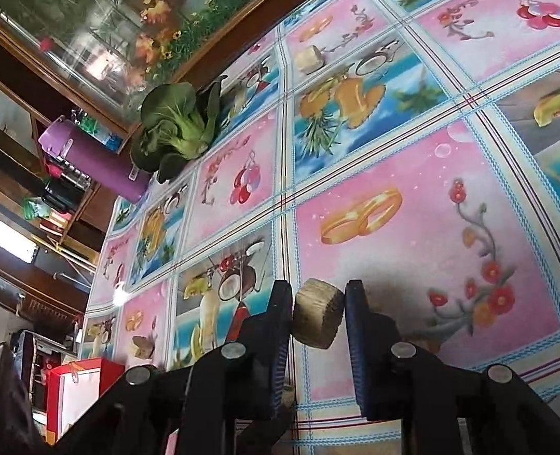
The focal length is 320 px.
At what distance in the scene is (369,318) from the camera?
0.10 meters

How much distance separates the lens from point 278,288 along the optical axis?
0.12 m

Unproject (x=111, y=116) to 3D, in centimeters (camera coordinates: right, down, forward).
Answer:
(-83.7, -51.6, 133.6)

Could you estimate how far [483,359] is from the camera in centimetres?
10.1

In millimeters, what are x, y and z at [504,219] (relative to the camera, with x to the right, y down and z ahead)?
(101, -2, 118)

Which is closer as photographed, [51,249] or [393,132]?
[393,132]

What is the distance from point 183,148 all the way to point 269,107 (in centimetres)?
12.2

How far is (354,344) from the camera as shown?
89 millimetres

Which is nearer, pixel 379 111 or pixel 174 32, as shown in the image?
pixel 379 111

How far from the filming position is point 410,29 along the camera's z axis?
228 mm

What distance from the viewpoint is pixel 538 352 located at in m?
0.09

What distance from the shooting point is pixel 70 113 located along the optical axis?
1359 millimetres

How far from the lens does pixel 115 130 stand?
136.6 cm

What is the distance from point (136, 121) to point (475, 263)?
1.57 m

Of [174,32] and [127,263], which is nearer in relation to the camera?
[127,263]

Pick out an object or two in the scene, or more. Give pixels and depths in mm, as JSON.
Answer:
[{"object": "banana chunk", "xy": [318, 320], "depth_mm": 114}, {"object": "tablecloth", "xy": [425, 177], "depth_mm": 159}]

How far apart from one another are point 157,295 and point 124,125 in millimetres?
1371

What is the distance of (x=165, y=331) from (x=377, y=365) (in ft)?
0.82
